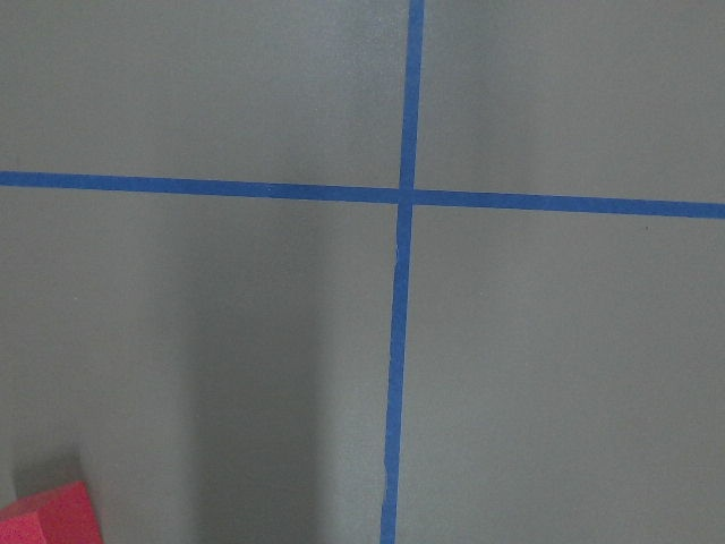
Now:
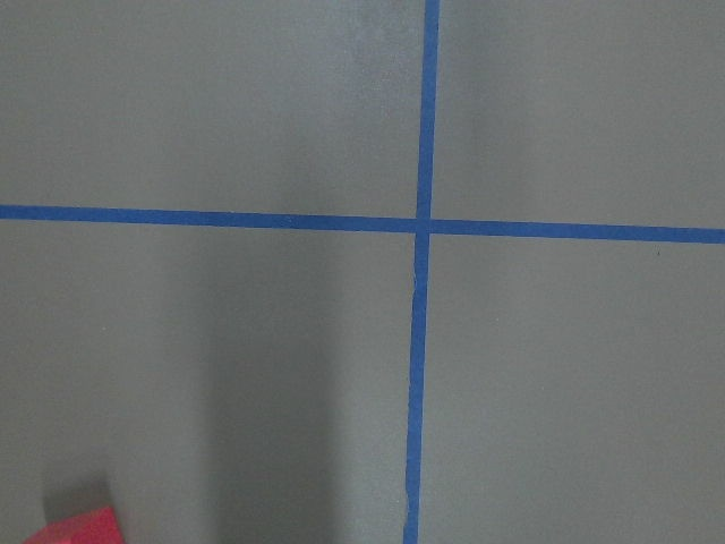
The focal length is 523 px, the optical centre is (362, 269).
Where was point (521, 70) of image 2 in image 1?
[510, 36]
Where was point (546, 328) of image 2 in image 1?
[531, 302]
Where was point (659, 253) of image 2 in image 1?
[648, 227]
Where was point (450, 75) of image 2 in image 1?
[436, 40]
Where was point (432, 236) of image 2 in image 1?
[415, 207]
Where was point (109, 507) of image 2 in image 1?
[81, 481]
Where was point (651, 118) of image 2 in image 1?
[643, 88]
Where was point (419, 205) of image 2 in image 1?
[402, 175]
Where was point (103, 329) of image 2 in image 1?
[76, 299]
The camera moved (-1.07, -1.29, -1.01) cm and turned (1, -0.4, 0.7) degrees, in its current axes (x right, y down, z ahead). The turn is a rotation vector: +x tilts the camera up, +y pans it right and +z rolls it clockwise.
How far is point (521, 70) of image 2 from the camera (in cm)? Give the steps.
In image 1: (510, 36)
Lens distortion: small
With the camera's turn undone = (510, 36) rotated by (-1, 0.4, -0.7) degrees = (510, 45)
Parallax in y = 45 - 70 = -25 px
Pixels from centre = 45 - 269 = -224 px
Depth = (focal length × move down - pixels from centre × move ahead) / parallax = (523 × (-1.29) - (-224) × (-1.01)) / (-25) = (-674.67 - 226.24) / (-25) = -900.91 / (-25) = 36.0 cm
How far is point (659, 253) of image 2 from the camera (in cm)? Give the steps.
In image 1: (648, 227)
Lens distortion: small
With the camera's turn undone = (648, 227) rotated by (-1, 0.4, -0.7) degrees = (652, 233)
Parallax in y = 233 - 253 = -20 px
Pixels from centre = 233 - 269 = -36 px
Depth = (focal length × move down - pixels from centre × move ahead) / parallax = (523 × (-1.29) - (-36) × (-1.01)) / (-20) = (-674.67 - 36.36) / (-20) = -711.03 / (-20) = 35.6 cm
